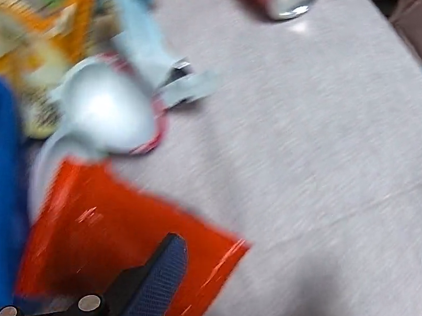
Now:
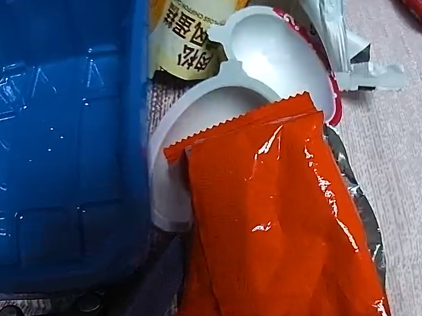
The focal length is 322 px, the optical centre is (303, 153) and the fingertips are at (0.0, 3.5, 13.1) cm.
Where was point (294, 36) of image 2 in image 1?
[119, 74]
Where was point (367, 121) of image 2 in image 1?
[201, 128]
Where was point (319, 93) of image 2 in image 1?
[144, 118]
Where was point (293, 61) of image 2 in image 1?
[124, 95]
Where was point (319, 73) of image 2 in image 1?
[142, 100]
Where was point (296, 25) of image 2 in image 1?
[122, 63]
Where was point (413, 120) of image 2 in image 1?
[251, 113]
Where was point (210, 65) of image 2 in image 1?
[58, 119]
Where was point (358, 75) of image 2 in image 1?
[176, 91]
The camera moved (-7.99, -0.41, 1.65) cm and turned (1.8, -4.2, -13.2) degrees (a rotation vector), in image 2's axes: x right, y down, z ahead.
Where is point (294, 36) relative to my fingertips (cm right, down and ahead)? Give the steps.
In image 1: (119, 74)
Lens distortion: too large to triangulate
Depth ≈ 15.5 cm
Right of the camera ≈ -0.5 cm
Down from the camera ≈ -5.9 cm
From the fingertips = (right, down, depth) − fingertips = (-0.5, -5.9, 15.5) − (0.0, 3.5, 13.1) = (-0.5, -9.4, 2.4) cm
Between the fingers? no
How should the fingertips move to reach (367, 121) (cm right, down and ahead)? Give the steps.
In image 1: (201, 128)
Lens distortion: small
With the camera's turn undone = (201, 128) rotated by (-1.8, 4.2, 13.2) degrees = (233, 119)
Disparity in x = 233 − 367 = -134 px
Pixels from centre = 233 − 303 = -70 px
Depth = (focal length × move right − pixels from centre × move ahead) ÷ disparity = (322 × (-7.99) − (-70) × 1.65) ÷ (-134) = (-2572.78 − (-115.5)) ÷ (-134) = -2457.28 ÷ (-134) = 18.3 cm
Right of the camera = (x − centre x) × depth ÷ focal length = (367 − 303) × 18.3 ÷ 322 = 3.6 cm
Down from the camera = (y − centre y) × depth ÷ focal length = (121 − 153) × 18.3 ÷ 322 = -1.8 cm
From the fingertips = (right, down, depth) − fingertips = (3.6, -1.8, 18.3) − (0.0, 3.5, 13.1) = (3.6, -5.3, 5.2) cm
Between the fingers? no
